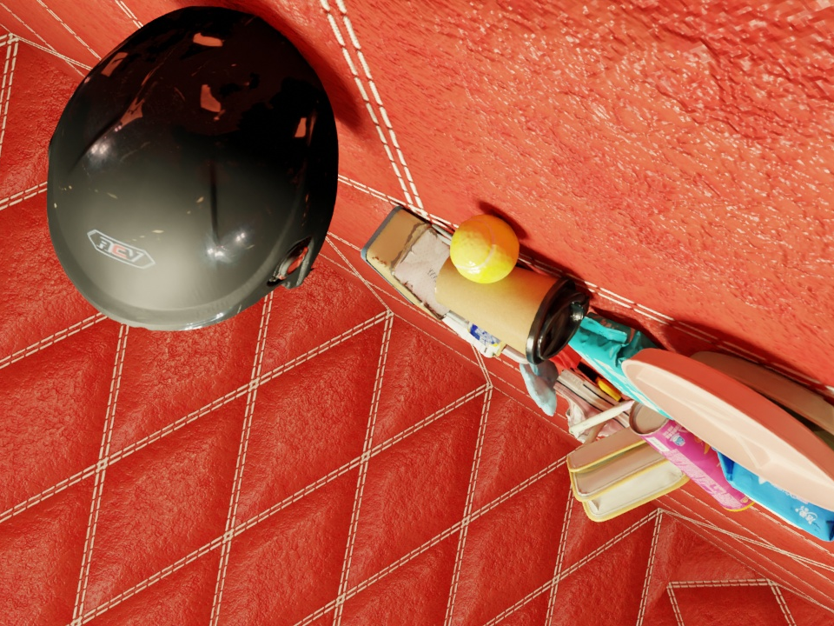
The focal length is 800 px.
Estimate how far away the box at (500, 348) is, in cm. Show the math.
Edges: (441, 319), (578, 363)
Physical size across the line of sight ≈ 20.7 cm
Size in pixels = √((578 − 441)² + (363 − 319)²) = 144 px
Distance = focal length × physical size / size in pixels = 800 × 20.7 / 144 = 115.0 cm
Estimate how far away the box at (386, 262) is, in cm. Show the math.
Edges: (365, 244), (449, 311)
Physical size across the line of sight ≈ 14.1 cm
Size in pixels = √((449 − 365)² + (311 − 244)²) = 107 px
Distance = focal length × physical size / size in pixels = 800 × 14.1 / 107 = 105.4 cm
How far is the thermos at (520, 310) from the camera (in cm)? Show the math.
Edges: (446, 260), (570, 340)
Physical size across the line of sight ≈ 14.9 cm
Size in pixels = √((570 − 446)² + (340 − 260)²) = 148 px
Distance = focal length × physical size / size in pixels = 800 × 14.9 / 148 = 80.5 cm
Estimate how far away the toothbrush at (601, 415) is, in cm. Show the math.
Edges: (570, 432), (634, 402)
Physical size across the line of sight ≈ 10.2 cm
Size in pixels = √((634 − 570)² + (432 − 402)²) = 71 px
Distance = focal length × physical size / size in pixels = 800 × 10.2 / 71 = 114.9 cm
